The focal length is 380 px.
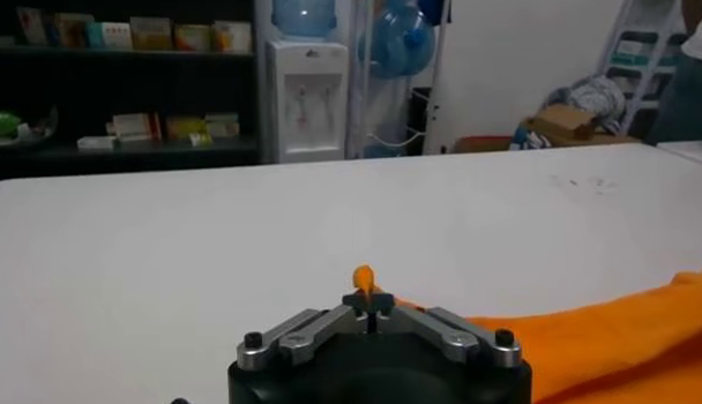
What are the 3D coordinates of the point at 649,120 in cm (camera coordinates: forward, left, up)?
(224.1, -176.8, 48.1)

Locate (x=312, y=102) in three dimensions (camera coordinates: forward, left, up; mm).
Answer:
(1575, 161, 412)

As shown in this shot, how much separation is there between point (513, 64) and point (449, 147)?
58.3 centimetres

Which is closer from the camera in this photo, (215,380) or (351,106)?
(215,380)

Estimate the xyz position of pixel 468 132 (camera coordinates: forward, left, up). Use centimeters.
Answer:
(230.1, -70.8, 42.1)

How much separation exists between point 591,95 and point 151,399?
2.61m

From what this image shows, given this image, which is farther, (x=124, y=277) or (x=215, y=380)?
(x=124, y=277)

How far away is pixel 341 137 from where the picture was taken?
169.3cm

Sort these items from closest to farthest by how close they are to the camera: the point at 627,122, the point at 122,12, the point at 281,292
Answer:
the point at 281,292
the point at 122,12
the point at 627,122

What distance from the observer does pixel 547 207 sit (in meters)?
0.54

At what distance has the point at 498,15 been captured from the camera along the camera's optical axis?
6.663 ft

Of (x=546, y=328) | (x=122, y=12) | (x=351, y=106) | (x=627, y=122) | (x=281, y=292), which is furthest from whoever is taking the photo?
(x=627, y=122)

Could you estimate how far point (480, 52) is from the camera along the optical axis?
6.878 ft

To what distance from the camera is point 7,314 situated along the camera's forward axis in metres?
0.31

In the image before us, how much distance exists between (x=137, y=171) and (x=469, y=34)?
5.915 ft

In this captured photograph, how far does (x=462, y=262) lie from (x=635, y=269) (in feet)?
0.63

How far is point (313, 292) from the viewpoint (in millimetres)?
351

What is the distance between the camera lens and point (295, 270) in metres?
0.38

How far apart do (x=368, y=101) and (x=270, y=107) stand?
601 millimetres

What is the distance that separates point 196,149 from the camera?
5.145 ft

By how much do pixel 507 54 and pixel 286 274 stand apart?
220.9cm

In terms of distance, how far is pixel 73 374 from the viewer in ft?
0.86

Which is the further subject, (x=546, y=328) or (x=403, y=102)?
(x=403, y=102)
